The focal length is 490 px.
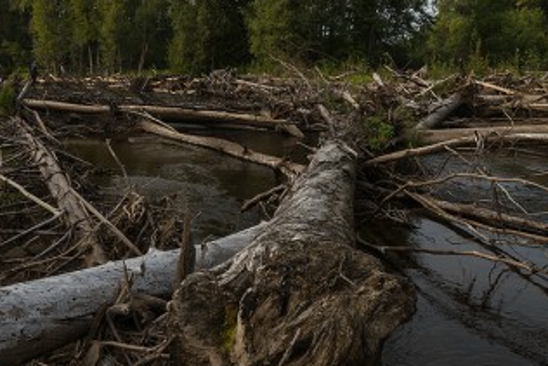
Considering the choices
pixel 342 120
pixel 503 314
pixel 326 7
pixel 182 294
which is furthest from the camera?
pixel 326 7

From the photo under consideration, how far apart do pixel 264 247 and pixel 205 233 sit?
2681mm

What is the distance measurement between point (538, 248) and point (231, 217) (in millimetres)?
2919

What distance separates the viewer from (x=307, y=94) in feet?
33.3

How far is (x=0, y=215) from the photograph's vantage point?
4.54 meters

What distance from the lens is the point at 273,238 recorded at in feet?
8.48

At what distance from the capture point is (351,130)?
22.7 ft

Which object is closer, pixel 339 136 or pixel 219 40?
pixel 339 136

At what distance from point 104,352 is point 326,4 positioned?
87.7ft

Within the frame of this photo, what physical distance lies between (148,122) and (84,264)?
7.27 meters

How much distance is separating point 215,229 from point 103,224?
1664 millimetres

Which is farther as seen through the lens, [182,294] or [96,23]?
[96,23]

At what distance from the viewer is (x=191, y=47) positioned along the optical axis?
1183 inches

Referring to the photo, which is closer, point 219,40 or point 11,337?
point 11,337

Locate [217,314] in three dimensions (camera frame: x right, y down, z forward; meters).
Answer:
(-0.25, 0.54, 2.09)

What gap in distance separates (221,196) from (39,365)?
411 centimetres

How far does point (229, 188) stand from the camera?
6863 mm

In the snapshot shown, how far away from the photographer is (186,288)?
2104 millimetres

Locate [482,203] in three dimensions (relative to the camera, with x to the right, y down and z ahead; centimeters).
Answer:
(238, 22, 641)

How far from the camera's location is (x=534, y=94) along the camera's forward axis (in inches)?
401

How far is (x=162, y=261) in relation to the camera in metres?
2.91

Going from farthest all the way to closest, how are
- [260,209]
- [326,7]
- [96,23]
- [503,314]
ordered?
[96,23] → [326,7] → [260,209] → [503,314]

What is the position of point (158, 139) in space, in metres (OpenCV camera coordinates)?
(-2.53, -0.95, 10.44)
